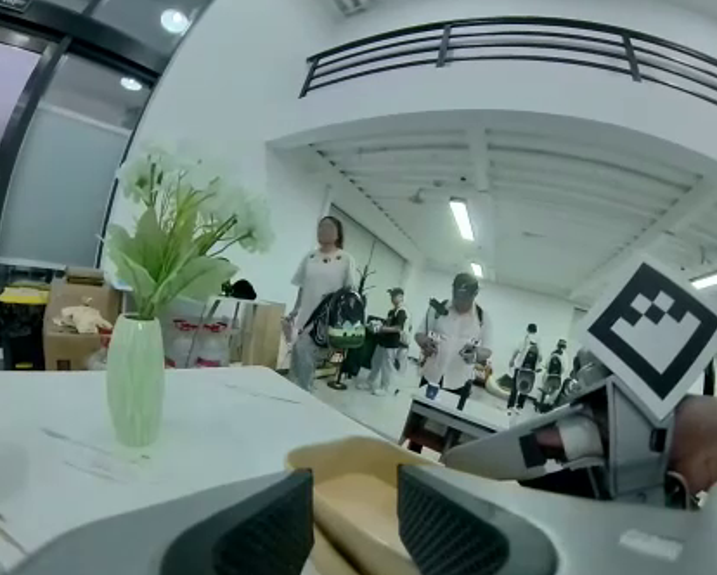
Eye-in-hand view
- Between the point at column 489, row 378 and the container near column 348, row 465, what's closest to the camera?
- The container near column 348, row 465
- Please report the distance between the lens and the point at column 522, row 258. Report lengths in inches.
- 174.9in
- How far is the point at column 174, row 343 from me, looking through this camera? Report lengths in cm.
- 160.7cm
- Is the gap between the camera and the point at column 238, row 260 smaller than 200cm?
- No
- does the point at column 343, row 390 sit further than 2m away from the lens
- Yes
